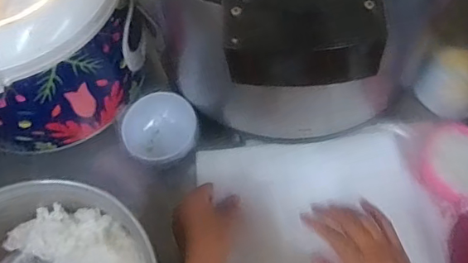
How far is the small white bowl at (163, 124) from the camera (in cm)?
62.8
